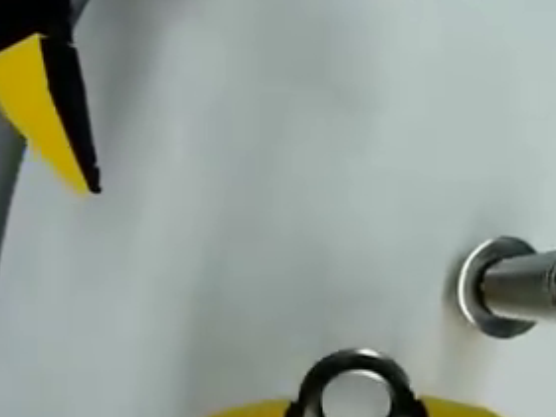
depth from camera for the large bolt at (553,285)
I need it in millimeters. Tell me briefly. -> Depth: 79 mm.
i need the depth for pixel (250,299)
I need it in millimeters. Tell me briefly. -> That's 151 mm.
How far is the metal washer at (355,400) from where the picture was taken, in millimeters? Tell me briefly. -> Depth: 139 mm.
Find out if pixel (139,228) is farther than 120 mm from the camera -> yes
